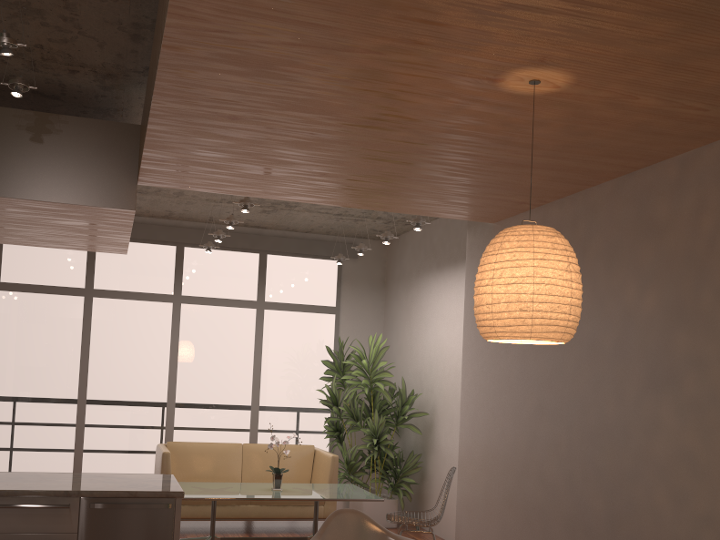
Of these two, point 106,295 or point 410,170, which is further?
point 106,295

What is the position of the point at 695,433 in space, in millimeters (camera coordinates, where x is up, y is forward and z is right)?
(-776, 3823, 1596)

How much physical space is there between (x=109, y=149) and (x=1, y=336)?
4.68 m

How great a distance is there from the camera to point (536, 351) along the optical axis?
5293mm

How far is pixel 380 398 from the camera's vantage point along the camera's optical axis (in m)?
9.15

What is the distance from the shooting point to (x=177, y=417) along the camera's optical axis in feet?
31.0

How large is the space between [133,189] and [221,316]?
460cm

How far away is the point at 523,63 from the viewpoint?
309cm

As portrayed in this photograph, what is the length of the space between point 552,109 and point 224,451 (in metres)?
5.91

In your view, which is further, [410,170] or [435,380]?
[435,380]

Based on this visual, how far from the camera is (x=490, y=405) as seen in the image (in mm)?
5837

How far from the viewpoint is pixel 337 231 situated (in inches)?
395

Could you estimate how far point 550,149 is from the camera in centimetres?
417

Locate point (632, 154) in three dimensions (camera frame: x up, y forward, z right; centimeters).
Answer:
(58, 419, 138)

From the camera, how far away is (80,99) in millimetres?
5540

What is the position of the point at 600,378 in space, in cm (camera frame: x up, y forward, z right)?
(-62, 459, 137)

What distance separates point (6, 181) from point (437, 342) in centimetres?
492

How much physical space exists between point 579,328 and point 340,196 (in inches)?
69.1

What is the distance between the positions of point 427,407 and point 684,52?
6.27 m

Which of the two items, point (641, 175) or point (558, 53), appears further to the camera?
point (641, 175)

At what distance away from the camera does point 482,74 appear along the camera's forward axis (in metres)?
3.21

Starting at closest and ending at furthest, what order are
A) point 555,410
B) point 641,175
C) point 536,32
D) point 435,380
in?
1. point 536,32
2. point 641,175
3. point 555,410
4. point 435,380

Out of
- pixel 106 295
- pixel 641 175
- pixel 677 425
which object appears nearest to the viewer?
pixel 677 425
